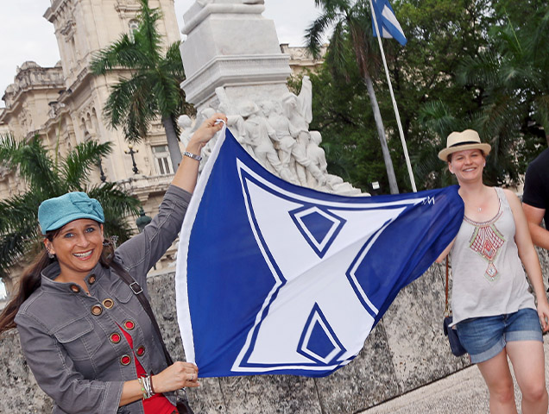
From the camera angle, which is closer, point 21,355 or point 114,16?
point 21,355

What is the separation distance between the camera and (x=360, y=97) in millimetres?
36656

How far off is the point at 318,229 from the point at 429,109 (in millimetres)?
24549

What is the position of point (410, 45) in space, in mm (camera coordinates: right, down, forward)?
(6710, -7988, 34250)

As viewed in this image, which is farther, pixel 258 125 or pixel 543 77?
pixel 543 77

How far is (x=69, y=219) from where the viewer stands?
270cm

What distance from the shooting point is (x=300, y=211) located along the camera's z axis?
3.70 metres

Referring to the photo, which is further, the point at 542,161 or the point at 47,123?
the point at 47,123

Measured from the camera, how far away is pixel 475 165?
3750mm

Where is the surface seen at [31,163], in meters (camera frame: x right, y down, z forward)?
(-6.26, -1.12, 17.89)

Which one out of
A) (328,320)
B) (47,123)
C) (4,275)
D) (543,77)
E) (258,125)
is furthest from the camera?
(47,123)

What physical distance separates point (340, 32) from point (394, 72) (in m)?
4.78

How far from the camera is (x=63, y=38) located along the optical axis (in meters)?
59.8

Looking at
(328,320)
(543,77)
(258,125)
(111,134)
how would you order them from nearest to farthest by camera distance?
1. (328,320)
2. (258,125)
3. (543,77)
4. (111,134)

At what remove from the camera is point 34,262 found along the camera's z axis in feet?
9.28

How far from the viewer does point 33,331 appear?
8.34 feet

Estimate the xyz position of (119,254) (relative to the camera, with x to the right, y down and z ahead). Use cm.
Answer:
(-67, 21, 302)

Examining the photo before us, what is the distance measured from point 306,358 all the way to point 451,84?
108ft

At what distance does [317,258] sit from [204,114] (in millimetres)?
4685

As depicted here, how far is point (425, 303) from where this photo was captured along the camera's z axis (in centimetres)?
555

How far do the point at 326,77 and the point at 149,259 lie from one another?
36.1m

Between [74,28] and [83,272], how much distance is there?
58039 mm

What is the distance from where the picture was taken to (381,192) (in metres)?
36.7
